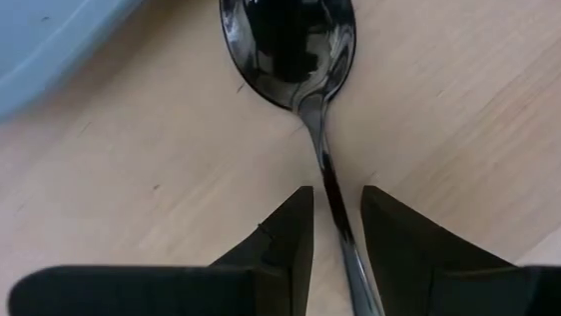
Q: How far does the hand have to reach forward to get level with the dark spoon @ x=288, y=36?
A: Along the tool axis, the dark spoon @ x=288, y=36 sits beyond the tool tip by 1.1 centimetres.
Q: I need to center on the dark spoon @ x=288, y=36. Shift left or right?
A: Relative to the gripper, the dark spoon @ x=288, y=36 is on the left.
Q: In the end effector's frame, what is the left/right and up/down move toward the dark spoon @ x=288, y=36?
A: The in-plane displacement from the gripper axis to the dark spoon @ x=288, y=36 amounts to 1.5 centimetres to the left and 5.3 centimetres up.
